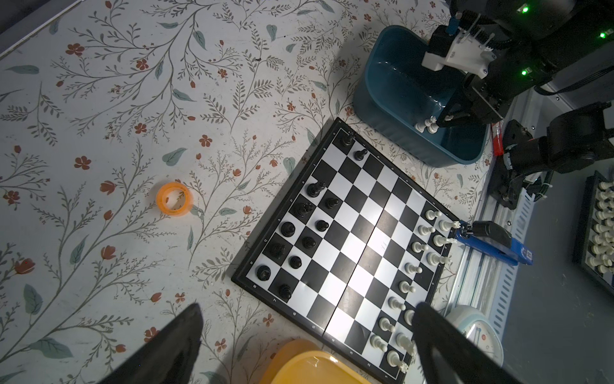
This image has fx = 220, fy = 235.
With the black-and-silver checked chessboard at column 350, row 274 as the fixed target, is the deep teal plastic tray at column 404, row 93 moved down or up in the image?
down
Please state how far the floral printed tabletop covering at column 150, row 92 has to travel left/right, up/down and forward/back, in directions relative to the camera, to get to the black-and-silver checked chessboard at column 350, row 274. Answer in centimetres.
28.2 to the right / 24.2 down / 1.6 forward
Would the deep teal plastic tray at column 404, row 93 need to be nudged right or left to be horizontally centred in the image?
left
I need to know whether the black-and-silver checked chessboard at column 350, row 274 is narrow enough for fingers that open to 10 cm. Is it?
No.
